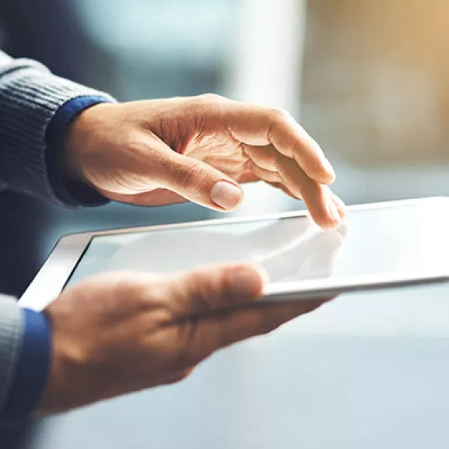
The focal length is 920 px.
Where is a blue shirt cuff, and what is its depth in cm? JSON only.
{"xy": [54, 152], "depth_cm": 61.8}
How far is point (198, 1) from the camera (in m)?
0.748
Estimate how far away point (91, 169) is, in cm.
60.9
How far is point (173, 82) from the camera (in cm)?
76.2
